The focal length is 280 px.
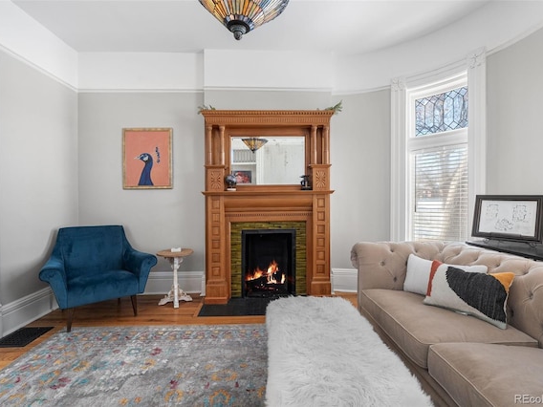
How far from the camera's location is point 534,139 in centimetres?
238

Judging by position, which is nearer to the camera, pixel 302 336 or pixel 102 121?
pixel 302 336

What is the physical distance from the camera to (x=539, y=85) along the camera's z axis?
2.34m

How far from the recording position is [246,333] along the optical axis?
8.31 feet

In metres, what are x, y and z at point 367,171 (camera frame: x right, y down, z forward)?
(1.24, -0.41, 3.65)

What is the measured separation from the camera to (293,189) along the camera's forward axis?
3.51 metres

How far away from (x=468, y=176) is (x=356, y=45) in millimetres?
1986

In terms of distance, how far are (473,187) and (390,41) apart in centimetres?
194

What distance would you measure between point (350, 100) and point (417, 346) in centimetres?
302

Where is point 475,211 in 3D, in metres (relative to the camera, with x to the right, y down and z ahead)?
(1.85, 0.07, 2.58)

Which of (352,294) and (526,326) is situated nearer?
(526,326)

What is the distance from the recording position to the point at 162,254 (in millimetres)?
3148

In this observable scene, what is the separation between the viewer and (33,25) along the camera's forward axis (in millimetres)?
2903

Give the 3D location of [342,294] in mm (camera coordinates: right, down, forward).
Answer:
(885, 1136, 3527)

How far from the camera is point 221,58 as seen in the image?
11.5 feet

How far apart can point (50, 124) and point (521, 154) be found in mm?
4685

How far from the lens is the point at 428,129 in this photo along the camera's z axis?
336cm

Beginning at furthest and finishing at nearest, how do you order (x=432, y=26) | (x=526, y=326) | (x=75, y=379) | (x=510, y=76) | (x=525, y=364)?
(x=432, y=26) → (x=510, y=76) → (x=75, y=379) → (x=526, y=326) → (x=525, y=364)

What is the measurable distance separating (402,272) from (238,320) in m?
1.62

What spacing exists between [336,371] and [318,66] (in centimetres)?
338

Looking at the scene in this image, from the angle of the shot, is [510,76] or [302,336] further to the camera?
[510,76]

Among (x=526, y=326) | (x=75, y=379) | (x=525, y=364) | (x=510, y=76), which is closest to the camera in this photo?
(x=525, y=364)

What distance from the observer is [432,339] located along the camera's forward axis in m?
1.51
